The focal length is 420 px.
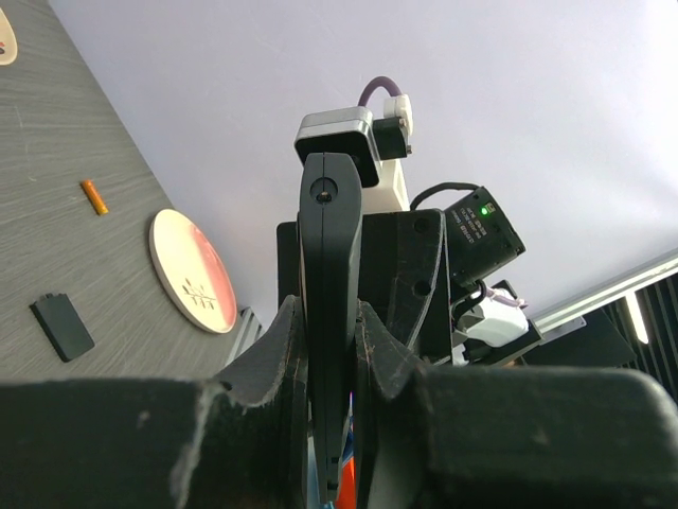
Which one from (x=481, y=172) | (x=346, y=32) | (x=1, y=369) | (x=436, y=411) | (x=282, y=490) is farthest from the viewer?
(x=481, y=172)

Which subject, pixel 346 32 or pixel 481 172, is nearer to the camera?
pixel 346 32

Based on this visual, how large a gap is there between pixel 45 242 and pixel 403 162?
554mm

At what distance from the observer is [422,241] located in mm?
207

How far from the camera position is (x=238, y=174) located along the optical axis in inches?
28.90

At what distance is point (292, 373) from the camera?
0.267ft

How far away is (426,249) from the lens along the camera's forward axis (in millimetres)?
205

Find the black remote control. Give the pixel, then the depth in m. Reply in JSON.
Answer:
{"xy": [64, 327], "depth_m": 0.356}

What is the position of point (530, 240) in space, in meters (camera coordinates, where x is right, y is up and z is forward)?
(0.367, 0.032, 0.800)

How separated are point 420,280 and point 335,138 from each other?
8.5cm

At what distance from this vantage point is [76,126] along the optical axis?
52.8 centimetres

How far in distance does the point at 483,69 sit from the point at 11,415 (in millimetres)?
796

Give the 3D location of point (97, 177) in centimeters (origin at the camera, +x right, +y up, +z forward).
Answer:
(-30.6, 10.0, 52.1)

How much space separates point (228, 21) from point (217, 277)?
0.42 m

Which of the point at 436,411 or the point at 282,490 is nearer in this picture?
the point at 436,411

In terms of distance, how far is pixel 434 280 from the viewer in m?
0.20

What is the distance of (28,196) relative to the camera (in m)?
0.39

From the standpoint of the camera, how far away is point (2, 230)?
346mm
